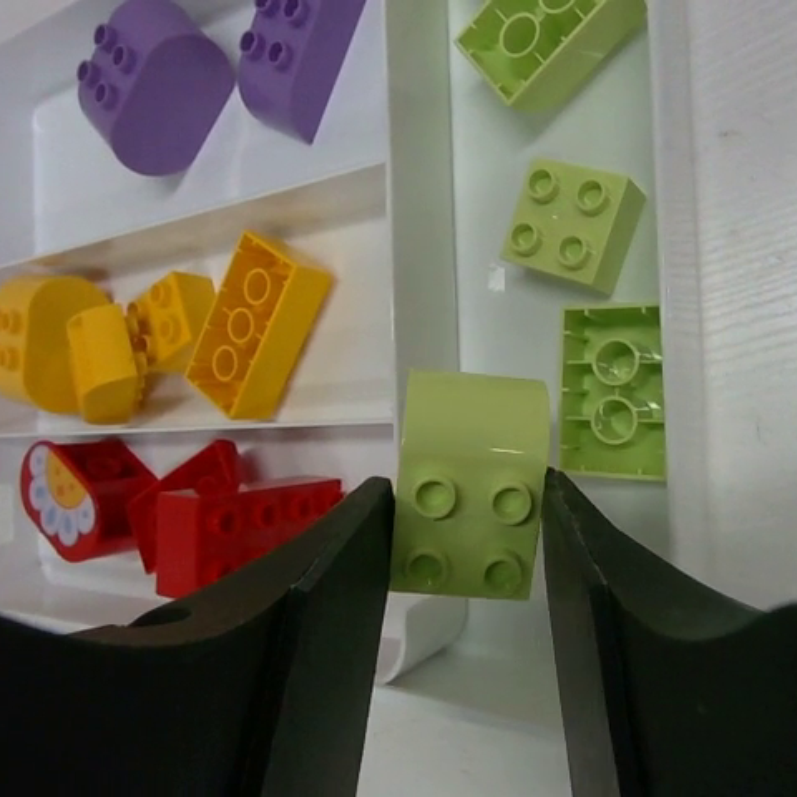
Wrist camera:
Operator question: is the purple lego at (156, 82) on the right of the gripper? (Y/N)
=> N
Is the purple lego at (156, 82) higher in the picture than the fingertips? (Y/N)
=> Y
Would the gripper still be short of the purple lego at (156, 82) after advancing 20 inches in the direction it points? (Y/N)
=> N
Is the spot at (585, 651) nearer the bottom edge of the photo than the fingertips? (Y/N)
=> Y
